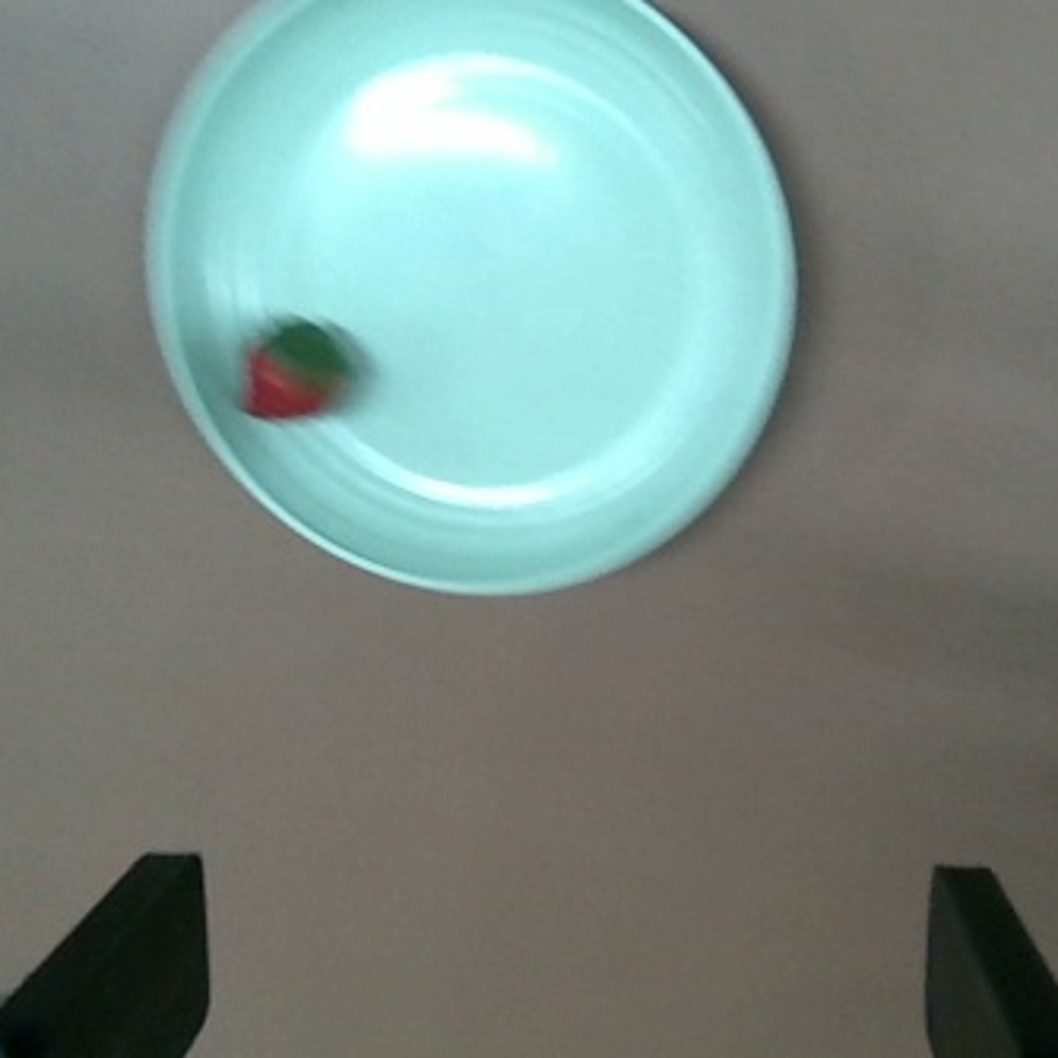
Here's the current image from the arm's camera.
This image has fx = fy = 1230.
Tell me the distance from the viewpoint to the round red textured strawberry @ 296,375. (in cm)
It's about 38.5 centimetres away.
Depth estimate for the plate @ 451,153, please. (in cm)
I'd estimate 38.5 centimetres.
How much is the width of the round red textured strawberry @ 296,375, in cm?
Best guess: 3.2 centimetres.
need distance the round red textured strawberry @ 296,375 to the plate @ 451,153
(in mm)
It comes to 85 millimetres.
